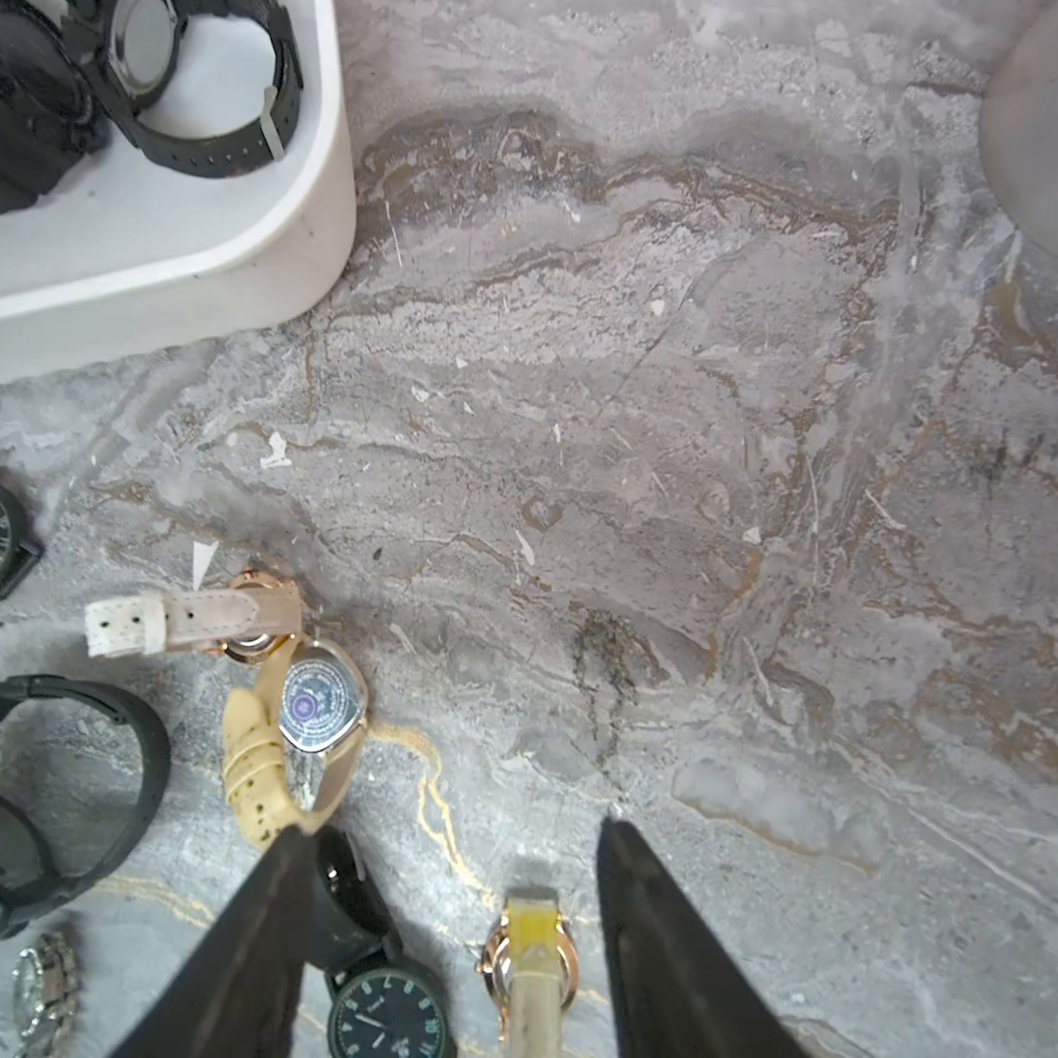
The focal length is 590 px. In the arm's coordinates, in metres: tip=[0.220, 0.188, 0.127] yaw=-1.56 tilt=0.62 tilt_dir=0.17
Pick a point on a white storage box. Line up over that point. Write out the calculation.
White storage box: at (18, 311)
Going straight down, the gripper lands at: (505, 723)
Gap right in the image ≈ -0.144 m
Gap up in the image ≈ 0.122 m
Image right, in the arm's axes = (cos(yaw), sin(yaw)) = (cos(-1.56), sin(-1.56)) = (0.011, -1.000)
Image up, in the arm's axes = (-sin(yaw), cos(yaw)) = (1.000, 0.011)
Move = gap right * image right + gap up * image up = -0.144 * (0.011, -1.000) + 0.122 * (1.000, 0.011) = (0.120, 0.145) m
Goal = tip + move = (0.220, 0.188) + (0.120, 0.145) = (0.340, 0.333) m
Distance to move = sqrt(0.120^2 + 0.145^2) = 0.188 m
Lined up already (within 0.02 m)? 0.188 >= 0.02, so no
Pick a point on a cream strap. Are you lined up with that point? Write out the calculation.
Cream strap: at (529, 963)
Going straight down, the gripper lands at: (505, 723)
Gap right in the image ≈ 0.008 m
Gap up in the image ≈ -0.071 m
Image right, in the arm's axes = (cos(yaw), sin(yaw)) = (cos(-1.56), sin(-1.56)) = (0.011, -1.000)
Image up, in the arm's axes = (-sin(yaw), cos(yaw)) = (1.000, 0.011)
Move = gap right * image right + gap up * image up = 0.008 * (0.011, -1.000) + (-0.071) * (1.000, 0.011) = (-0.071, -0.009) m
Goal = tip + move = (0.220, 0.188) + (-0.071, -0.009) = (0.149, 0.179) m
Distance to move = sqrt((-0.071)^2 + (-0.009)^2) = 0.072 m
Lined up (within 0.02 m)? 0.072 >= 0.02, so no
